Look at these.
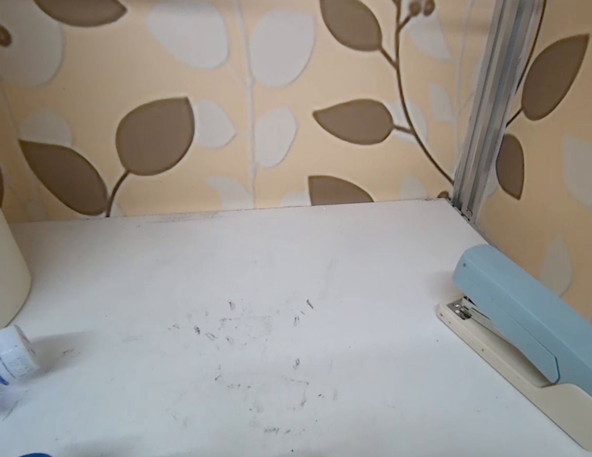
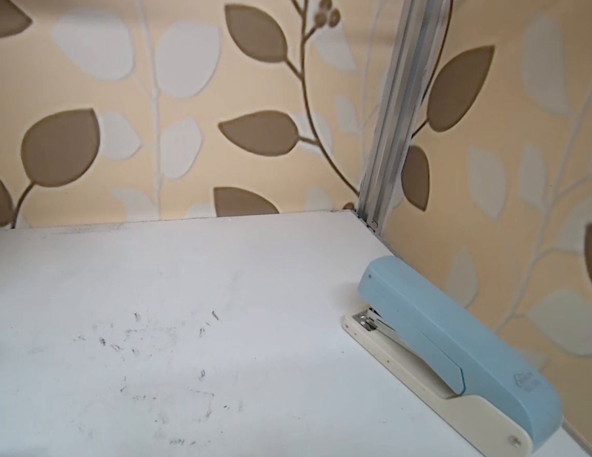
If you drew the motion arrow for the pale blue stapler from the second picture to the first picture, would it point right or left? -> right
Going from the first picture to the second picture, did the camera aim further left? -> no
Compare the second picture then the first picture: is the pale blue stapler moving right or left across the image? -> right
